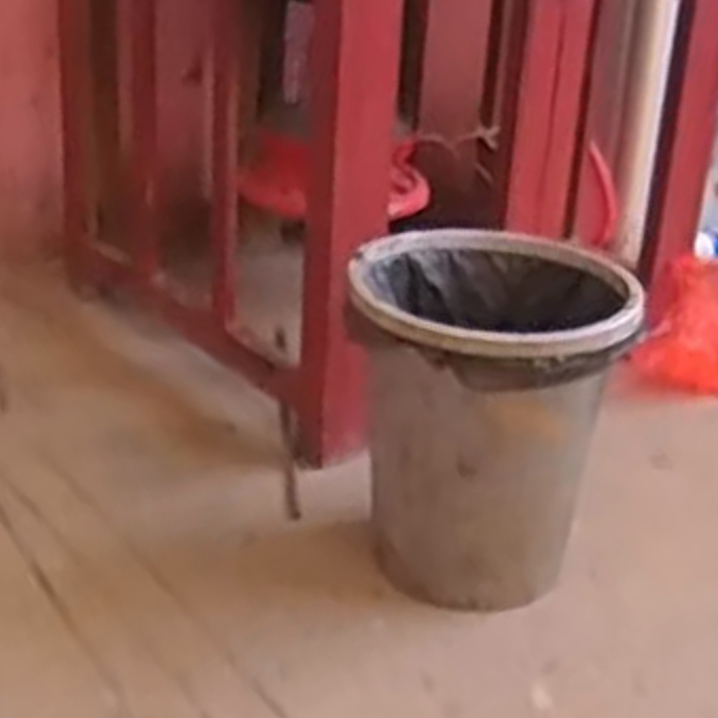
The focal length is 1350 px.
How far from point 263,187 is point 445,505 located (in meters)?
0.703

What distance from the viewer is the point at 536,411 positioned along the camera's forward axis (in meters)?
1.198

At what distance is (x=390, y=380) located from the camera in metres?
1.188

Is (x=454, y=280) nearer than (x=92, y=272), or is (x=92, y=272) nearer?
(x=454, y=280)

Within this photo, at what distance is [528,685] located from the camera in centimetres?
119.4

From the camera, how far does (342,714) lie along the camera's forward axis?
114.0cm

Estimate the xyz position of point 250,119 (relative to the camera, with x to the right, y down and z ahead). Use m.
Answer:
(-0.140, -0.309, 1.749)

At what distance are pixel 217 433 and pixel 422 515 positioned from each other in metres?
0.384

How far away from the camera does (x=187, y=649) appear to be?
47.28 inches

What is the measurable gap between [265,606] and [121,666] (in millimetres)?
155

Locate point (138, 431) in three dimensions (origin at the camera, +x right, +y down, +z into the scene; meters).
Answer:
(-0.252, 0.082, 1.535)

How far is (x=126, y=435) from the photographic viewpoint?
1.528 meters

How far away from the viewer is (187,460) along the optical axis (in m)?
1.487

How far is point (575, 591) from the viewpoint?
52.58 inches

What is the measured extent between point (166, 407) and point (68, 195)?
396 mm

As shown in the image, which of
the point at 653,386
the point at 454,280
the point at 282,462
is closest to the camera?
the point at 454,280

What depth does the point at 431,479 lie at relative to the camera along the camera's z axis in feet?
3.983

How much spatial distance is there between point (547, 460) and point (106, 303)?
816 millimetres

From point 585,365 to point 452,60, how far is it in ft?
3.158

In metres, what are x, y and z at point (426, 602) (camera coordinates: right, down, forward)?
(0.064, 0.231, 1.287)

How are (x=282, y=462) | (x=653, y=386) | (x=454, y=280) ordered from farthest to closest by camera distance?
(x=653, y=386) > (x=282, y=462) > (x=454, y=280)

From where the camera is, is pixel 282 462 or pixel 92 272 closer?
pixel 282 462
